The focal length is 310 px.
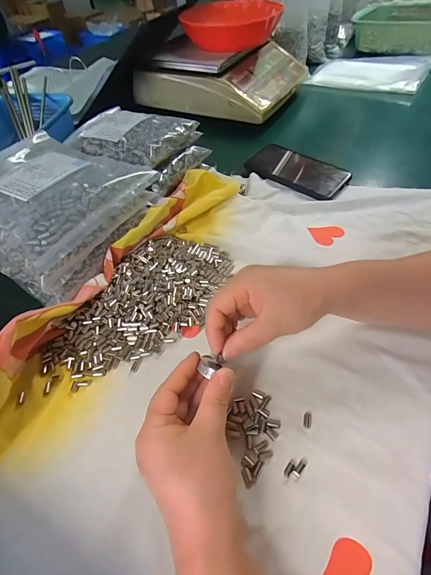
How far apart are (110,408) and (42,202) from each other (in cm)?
22.6

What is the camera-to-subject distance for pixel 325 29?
844mm

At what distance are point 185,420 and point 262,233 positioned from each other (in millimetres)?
271

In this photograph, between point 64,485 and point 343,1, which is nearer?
point 64,485

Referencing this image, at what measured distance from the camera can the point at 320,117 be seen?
737 millimetres

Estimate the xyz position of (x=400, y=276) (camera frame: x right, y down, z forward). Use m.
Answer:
(0.158, -0.009, 0.266)

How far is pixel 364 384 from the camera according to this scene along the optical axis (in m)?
0.290

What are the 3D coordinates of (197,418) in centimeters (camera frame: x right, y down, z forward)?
(-1.3, 9.3, 22.0)

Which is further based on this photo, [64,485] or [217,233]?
[217,233]

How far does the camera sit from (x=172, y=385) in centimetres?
24.0

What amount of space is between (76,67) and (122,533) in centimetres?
106.5

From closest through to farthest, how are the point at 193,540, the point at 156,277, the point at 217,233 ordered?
the point at 193,540 → the point at 156,277 → the point at 217,233

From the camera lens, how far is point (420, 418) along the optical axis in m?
0.266

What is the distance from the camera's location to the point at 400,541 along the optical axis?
8.54 inches

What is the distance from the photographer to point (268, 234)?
0.431 meters

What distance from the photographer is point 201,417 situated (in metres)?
0.221

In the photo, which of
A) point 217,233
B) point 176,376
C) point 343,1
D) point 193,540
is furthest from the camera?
point 343,1

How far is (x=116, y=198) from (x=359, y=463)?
35.7 centimetres

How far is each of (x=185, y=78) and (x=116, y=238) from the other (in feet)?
1.419

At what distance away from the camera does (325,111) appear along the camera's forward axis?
2.416 ft

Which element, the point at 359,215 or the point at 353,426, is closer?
the point at 353,426

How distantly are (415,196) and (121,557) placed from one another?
0.535 meters

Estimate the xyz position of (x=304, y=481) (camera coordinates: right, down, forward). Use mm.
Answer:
(69, 151, 243)
